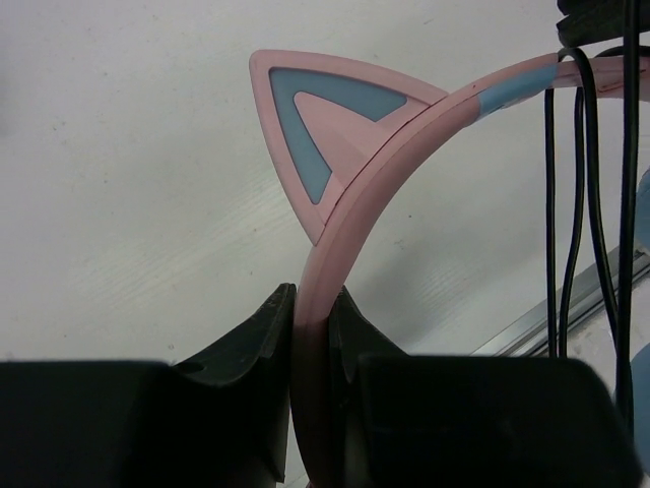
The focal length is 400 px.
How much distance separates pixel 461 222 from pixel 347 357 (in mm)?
302

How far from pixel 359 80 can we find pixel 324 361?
0.08m

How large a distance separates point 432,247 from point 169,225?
0.22 meters

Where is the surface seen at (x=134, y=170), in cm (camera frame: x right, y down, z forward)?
(-15.8, -6.5, 32.3)

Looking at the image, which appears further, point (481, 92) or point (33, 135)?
point (33, 135)

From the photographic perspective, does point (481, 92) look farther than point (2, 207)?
No

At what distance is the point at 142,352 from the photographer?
1.032 ft

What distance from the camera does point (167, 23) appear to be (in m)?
0.34

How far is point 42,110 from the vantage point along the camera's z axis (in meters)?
0.32

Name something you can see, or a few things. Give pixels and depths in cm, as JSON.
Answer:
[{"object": "headband", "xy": [406, 133], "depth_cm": 10.6}]

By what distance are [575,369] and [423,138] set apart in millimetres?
82

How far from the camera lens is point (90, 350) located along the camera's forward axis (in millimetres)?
310

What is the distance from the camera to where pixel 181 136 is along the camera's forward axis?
0.33 m

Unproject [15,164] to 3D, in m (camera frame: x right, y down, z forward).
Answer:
(-0.249, -0.068, 0.312)

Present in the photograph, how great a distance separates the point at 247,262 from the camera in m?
0.33

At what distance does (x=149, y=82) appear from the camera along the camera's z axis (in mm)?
329

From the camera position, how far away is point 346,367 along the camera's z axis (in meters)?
0.07

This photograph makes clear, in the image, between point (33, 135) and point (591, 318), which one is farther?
point (591, 318)
